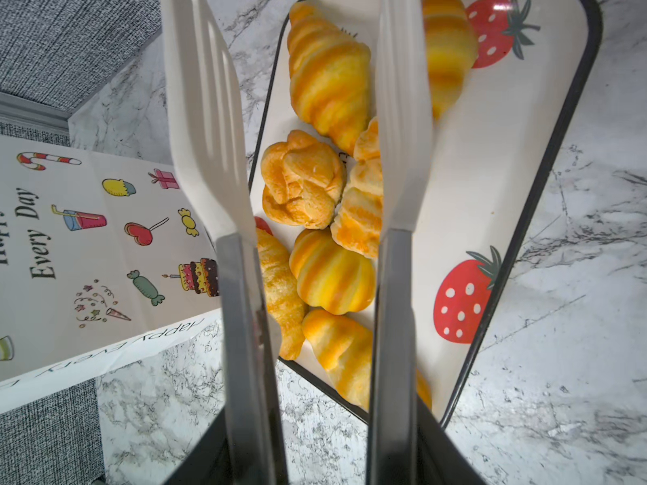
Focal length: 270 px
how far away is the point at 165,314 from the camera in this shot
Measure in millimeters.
280 mm.
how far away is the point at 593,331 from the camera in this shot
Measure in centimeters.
18.8 cm.
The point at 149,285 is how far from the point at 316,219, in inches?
7.2 in.
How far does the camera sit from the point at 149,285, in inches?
11.1 in.
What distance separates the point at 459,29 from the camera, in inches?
7.2 in.
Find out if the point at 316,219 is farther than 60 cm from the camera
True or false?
False.
